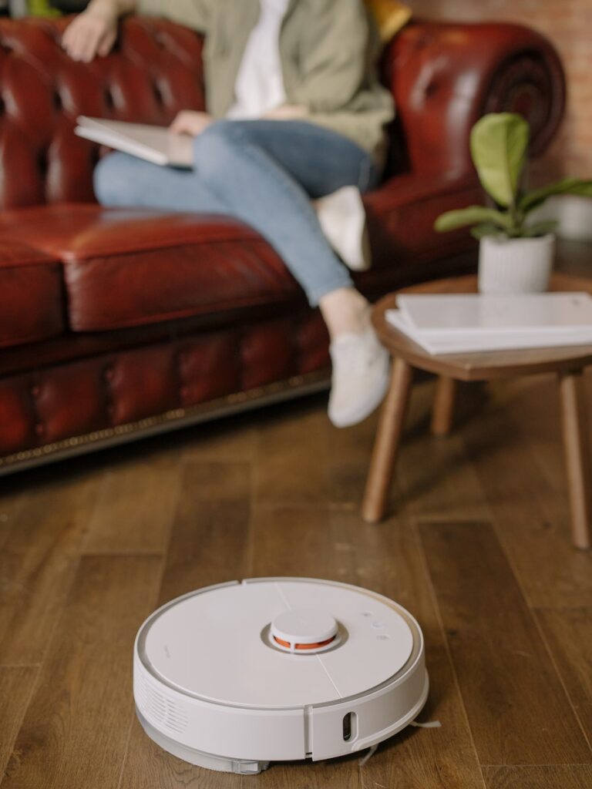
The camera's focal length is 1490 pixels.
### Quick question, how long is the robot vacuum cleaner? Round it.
Best guess, 38 centimetres.

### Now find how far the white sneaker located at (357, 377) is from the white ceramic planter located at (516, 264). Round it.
Looks like 35 centimetres.

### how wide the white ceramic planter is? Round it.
Best guess: 13 centimetres.

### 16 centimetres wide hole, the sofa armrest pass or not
No

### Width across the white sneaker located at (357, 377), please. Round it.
It's about 10 centimetres across.

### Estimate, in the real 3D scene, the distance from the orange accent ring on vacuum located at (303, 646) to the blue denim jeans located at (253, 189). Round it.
Straight line: 111 centimetres.

